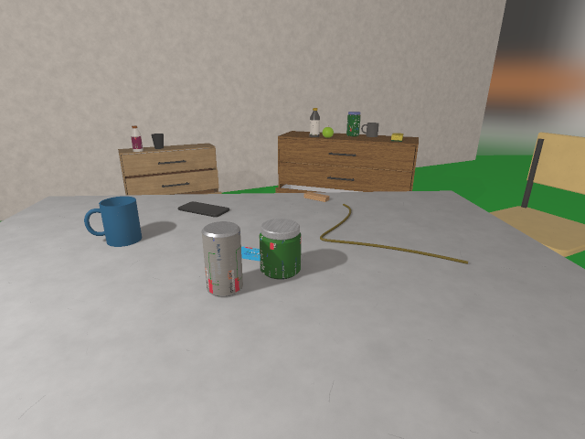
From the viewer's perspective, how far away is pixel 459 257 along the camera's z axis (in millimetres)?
789

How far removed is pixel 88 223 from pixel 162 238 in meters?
0.163

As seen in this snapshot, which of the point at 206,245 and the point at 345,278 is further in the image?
the point at 345,278

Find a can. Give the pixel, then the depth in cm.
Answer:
(222, 258), 60.6 cm

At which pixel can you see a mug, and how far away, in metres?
(117,221), 0.804 metres

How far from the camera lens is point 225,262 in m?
0.610

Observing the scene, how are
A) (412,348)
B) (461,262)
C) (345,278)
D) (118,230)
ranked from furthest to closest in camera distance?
(118,230) > (461,262) > (345,278) > (412,348)

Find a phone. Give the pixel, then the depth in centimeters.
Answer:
[204, 208], 104.8 centimeters

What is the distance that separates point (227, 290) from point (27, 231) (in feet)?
2.044

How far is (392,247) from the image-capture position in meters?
0.820

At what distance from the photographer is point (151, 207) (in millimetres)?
1084

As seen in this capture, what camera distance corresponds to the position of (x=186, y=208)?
3.457 ft

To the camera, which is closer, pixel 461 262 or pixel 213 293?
pixel 213 293

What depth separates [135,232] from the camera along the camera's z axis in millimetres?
839

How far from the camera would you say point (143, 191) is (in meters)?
2.173

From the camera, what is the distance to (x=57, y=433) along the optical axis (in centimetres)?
39.0

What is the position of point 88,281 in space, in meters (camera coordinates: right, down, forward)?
(-0.391, 0.118, 0.684)

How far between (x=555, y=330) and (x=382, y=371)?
0.995 ft

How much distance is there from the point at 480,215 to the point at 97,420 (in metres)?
1.023

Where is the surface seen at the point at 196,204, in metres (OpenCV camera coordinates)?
(-0.293, -0.046, 1.085)
